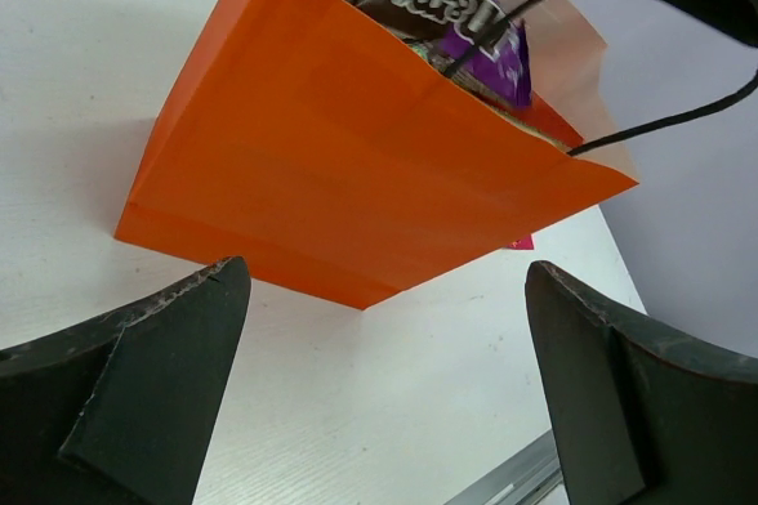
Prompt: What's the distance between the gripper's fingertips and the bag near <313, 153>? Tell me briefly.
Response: The gap from the gripper tips to the bag near <313, 153> is around 10.9 cm.

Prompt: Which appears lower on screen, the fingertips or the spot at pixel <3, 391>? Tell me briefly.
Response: In the camera image, the spot at pixel <3, 391> appears lower than the fingertips.

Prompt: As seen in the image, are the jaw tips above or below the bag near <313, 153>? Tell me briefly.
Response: In the image, the jaw tips are below the bag near <313, 153>.

